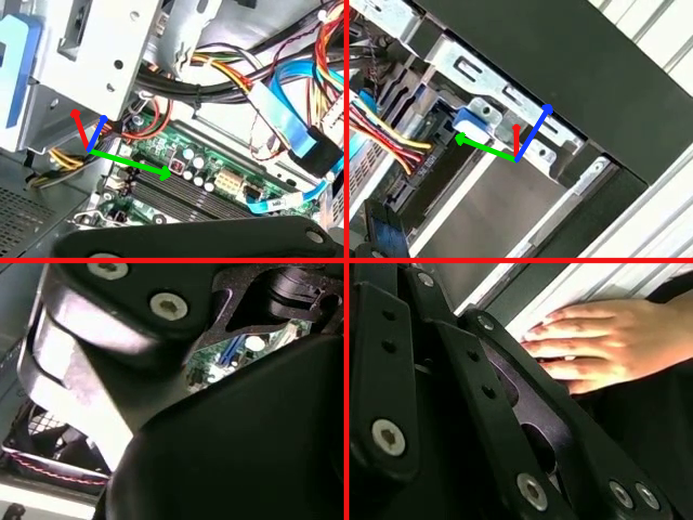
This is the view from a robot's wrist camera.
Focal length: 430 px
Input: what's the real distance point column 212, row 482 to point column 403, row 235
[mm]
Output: 112 mm
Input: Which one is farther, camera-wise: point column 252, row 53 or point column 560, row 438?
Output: point column 252, row 53
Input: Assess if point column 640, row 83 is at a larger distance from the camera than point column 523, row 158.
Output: no
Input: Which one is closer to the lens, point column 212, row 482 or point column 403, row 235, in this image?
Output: point column 212, row 482
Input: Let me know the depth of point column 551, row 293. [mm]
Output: 448 mm
